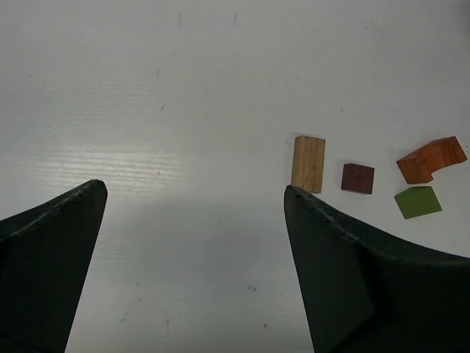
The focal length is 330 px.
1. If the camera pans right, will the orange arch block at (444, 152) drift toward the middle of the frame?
yes
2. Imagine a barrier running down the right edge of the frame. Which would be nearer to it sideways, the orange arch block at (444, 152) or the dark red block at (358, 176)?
the orange arch block
